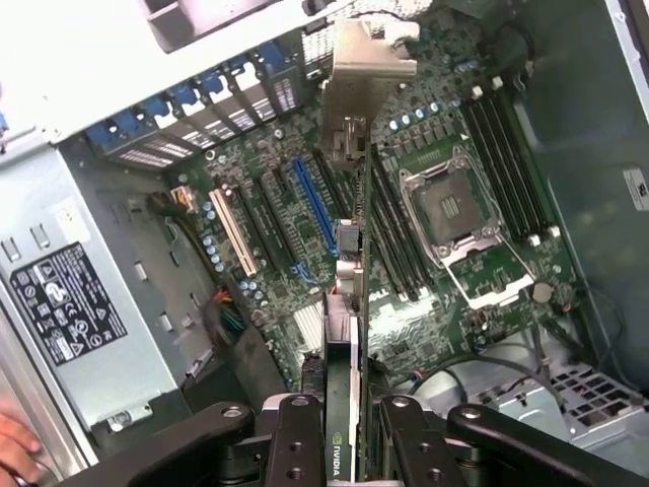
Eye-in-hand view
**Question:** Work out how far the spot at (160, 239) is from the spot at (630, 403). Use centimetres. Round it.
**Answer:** The distance is about 41 cm.

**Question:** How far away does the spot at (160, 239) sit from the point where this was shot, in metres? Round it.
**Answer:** Roughly 0.32 m.

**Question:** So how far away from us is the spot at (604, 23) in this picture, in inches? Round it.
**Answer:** About 9 in from the camera.

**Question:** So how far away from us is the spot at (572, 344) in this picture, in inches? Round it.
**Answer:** 16 in from the camera.

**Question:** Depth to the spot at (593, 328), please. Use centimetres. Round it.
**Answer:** Maybe 40 cm.

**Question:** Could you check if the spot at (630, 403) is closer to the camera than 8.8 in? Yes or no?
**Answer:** No.

